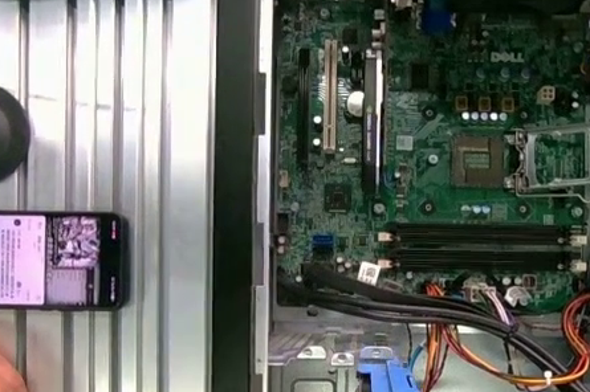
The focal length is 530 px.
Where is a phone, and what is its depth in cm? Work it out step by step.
Position in the image: (62, 261)
Opposite edges: (34, 212), (34, 307)
Size in pixels = 307 - 212 = 95 px
Physical size ≈ 7.7 cm
Distance = focal length * physical size / size in pixels = 530 * 7.7 / 95 = 43.0 cm
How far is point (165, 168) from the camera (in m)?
0.43
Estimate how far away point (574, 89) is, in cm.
41.4
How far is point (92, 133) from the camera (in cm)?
43.0
